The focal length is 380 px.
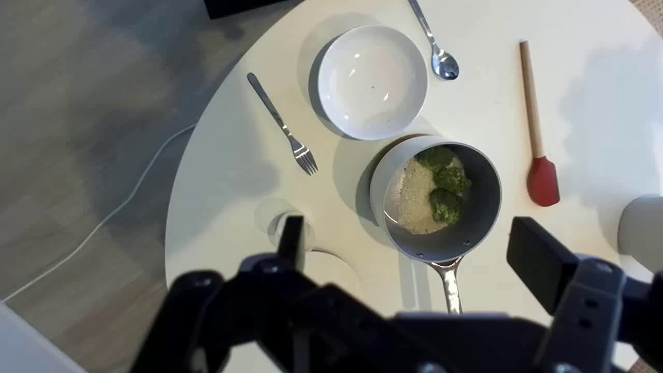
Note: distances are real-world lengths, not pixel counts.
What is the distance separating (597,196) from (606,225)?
3.12 inches

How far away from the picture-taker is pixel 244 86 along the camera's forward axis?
2.039ft

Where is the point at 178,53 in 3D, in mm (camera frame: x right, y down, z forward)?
(-624, -537, 1520)

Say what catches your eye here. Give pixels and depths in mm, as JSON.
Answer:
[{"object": "pot", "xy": [383, 173], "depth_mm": 636}]

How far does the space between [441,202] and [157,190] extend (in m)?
1.351

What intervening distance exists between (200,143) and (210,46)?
106.3 cm

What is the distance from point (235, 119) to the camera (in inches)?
24.92

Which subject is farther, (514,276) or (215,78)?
(215,78)

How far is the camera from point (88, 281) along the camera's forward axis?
5.535 feet

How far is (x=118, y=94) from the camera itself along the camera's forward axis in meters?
1.520

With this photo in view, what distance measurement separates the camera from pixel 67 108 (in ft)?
4.927

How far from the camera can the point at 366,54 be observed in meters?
0.637

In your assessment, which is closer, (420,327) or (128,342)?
(420,327)

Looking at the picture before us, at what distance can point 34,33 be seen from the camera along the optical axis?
1421 mm

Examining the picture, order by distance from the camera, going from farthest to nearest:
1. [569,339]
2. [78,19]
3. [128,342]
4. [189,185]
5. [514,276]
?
1. [128,342]
2. [78,19]
3. [514,276]
4. [189,185]
5. [569,339]

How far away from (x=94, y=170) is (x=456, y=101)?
1502 mm

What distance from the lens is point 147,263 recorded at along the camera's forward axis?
67.37 inches

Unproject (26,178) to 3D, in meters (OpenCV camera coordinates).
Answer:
(-1.244, -0.036, 1.536)
